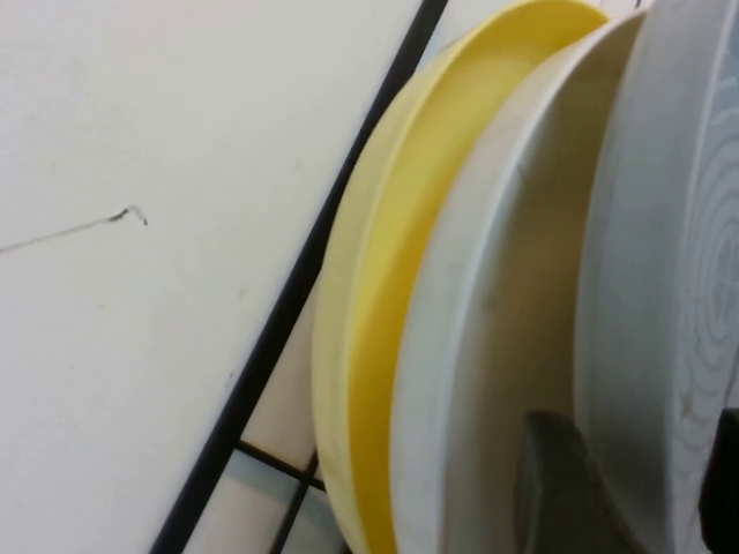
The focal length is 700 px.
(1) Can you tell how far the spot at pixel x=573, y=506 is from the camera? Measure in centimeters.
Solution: The camera is 8.3 centimeters from the spot at pixel x=573, y=506.
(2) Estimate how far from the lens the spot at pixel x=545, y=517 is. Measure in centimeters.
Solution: Somewhere near 8.1 centimeters.
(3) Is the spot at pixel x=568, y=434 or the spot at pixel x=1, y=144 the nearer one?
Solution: The spot at pixel x=568, y=434 is in front.
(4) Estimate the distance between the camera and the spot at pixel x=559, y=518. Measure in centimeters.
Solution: Close to 8.0 centimeters.
